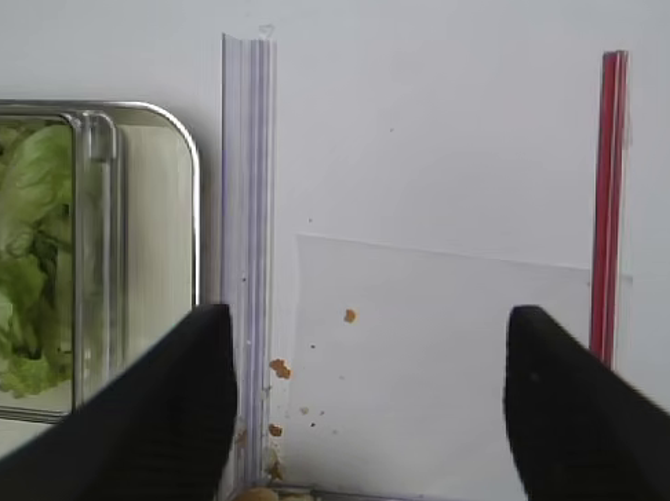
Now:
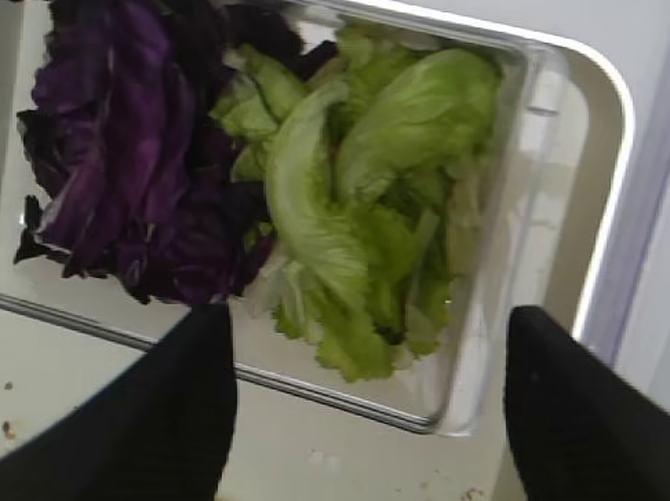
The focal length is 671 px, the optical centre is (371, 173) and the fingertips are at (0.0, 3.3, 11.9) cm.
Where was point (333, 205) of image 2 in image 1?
out of view
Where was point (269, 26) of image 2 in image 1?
out of view
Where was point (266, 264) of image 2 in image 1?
out of view
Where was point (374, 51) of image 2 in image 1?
[16, 138]
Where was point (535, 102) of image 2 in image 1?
[89, 154]
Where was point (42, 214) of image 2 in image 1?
out of view
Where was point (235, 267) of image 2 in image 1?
out of view
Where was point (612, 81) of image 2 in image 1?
[174, 123]
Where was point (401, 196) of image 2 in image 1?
[45, 244]
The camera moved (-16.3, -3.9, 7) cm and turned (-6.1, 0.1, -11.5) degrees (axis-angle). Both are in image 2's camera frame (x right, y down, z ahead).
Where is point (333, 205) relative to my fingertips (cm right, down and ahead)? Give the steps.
In image 1: out of view, so can't triangulate
Depth by eye ≈ 23.9 cm
Right of the camera = (x - centre x) · depth / focal length = (333 - 371) · 23.9 / 671 = -1.4 cm
Down from the camera = (y - centre y) · depth / focal length = (205 - 173) · 23.9 / 671 = 1.1 cm
From the fingertips = (right, down, depth) - fingertips = (-1.4, 1.1, 23.9) - (0.0, 3.3, 11.9) = (-1.4, -2.2, 12.0) cm
Would closing now pinch that exact spot? no
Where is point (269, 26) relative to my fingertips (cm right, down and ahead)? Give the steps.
In image 1: out of view, so can't triangulate
Depth by eye ≈ 25.6 cm
Right of the camera = (x - centre x) · depth / focal length = (269 - 371) · 25.6 / 671 = -3.9 cm
Down from the camera = (y - centre y) · depth / focal length = (26 - 173) · 25.6 / 671 = -5.6 cm
From the fingertips = (right, down, depth) - fingertips = (-3.9, -5.6, 25.6) - (0.0, 3.3, 11.9) = (-3.9, -8.9, 13.7) cm
Would closing now pinch that exact spot? no
